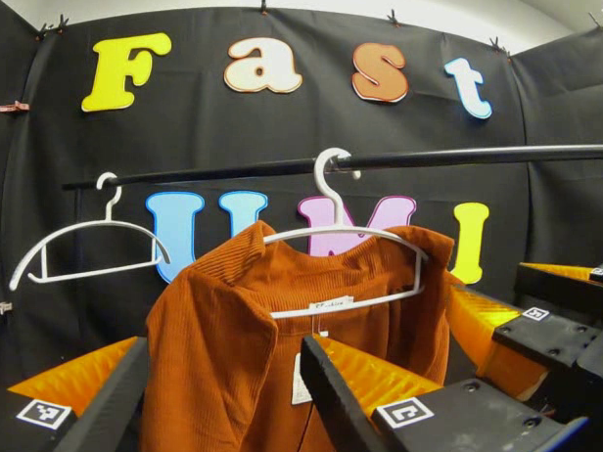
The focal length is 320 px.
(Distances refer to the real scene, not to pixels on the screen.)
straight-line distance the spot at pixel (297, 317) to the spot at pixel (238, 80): 31.9 inches
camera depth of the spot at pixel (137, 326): 30.4 inches
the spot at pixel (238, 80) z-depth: 33.2 inches
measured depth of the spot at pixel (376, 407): 3.2 inches
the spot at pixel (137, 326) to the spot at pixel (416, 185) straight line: 37.3 inches
